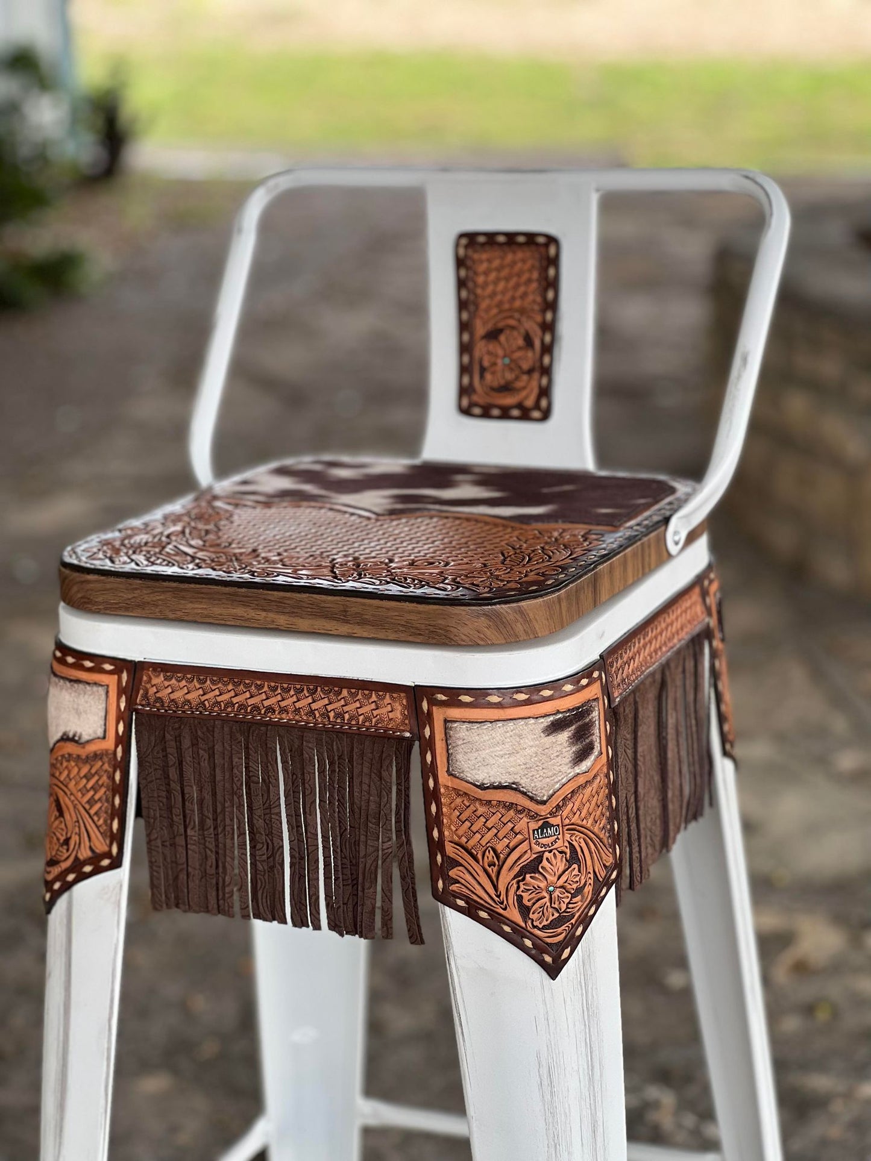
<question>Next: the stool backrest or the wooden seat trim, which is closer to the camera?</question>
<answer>the wooden seat trim</answer>
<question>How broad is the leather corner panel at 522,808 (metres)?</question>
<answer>0.10 meters</answer>
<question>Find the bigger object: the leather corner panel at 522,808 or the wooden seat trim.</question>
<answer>the wooden seat trim</answer>
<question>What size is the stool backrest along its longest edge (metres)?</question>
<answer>0.35 meters</answer>
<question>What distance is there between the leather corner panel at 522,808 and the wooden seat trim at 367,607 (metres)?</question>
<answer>0.13 meters</answer>
